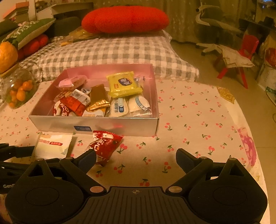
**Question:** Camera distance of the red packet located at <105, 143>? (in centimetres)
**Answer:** 19.3 cm

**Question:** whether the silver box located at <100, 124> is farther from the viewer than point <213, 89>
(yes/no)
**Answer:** No

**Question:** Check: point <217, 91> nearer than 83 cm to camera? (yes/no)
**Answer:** Yes

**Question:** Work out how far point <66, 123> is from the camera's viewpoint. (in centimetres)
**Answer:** 21.1 cm

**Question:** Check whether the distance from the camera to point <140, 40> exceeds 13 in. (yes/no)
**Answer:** Yes

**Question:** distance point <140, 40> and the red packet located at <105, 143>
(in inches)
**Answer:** 14.6 in

